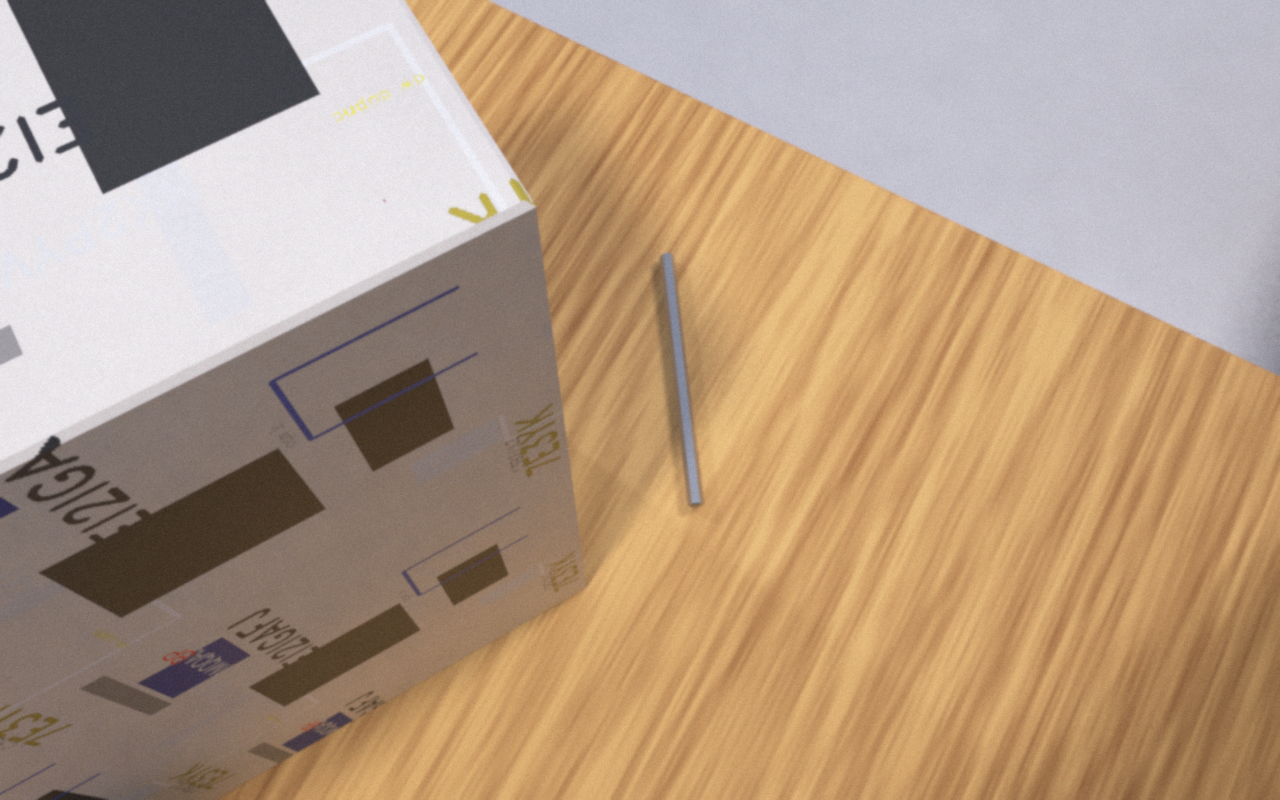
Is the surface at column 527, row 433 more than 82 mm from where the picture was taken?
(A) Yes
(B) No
(A) Yes
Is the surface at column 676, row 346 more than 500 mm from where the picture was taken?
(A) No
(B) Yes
(A) No
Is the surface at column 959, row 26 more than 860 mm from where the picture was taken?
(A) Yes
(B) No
(A) Yes
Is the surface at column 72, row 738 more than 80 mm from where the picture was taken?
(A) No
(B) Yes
(B) Yes
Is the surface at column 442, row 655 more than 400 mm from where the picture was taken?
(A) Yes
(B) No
(B) No
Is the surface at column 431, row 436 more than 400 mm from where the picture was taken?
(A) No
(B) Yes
(A) No
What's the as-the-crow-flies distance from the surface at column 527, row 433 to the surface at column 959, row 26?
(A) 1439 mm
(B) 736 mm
(A) 1439 mm
